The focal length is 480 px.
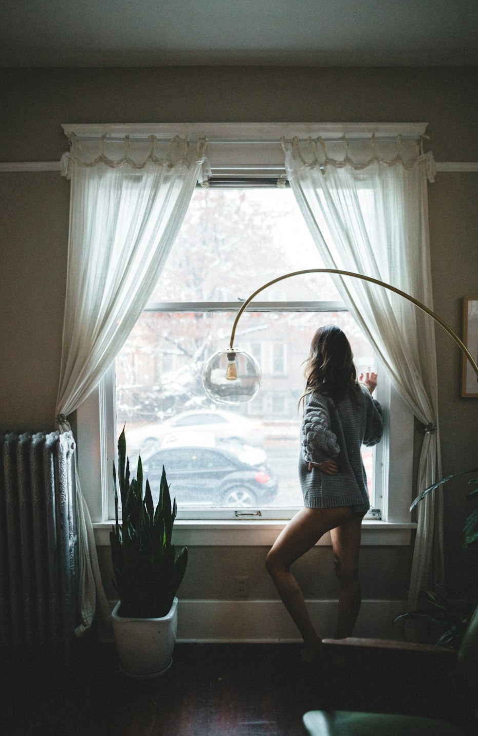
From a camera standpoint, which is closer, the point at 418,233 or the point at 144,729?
the point at 144,729

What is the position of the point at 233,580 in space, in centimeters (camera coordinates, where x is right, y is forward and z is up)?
(-3, 255, -113)

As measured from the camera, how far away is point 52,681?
2.25 metres

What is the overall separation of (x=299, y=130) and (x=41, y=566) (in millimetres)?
2494

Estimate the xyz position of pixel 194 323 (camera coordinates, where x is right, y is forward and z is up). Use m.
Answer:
(-0.24, 2.57, 0.24)

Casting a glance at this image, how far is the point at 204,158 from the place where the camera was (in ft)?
7.87

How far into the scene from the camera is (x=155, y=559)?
7.20 feet

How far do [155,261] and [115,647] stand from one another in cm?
201

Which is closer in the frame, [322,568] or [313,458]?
[313,458]

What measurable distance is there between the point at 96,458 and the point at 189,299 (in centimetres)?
98

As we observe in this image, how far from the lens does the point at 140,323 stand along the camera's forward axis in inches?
102

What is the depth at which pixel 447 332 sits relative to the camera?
98.5 inches

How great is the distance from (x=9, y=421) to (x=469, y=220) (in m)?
2.64

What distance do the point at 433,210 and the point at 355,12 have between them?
0.98 m

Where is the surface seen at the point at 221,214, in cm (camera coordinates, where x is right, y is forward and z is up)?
(-9, 253, 82)

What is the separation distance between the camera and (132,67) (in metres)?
2.44

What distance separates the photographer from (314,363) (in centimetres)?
222

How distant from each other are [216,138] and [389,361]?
1.45 meters

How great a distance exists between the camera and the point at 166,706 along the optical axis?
6.90 feet

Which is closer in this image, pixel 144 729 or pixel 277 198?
pixel 144 729

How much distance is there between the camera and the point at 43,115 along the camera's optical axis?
2.46 metres
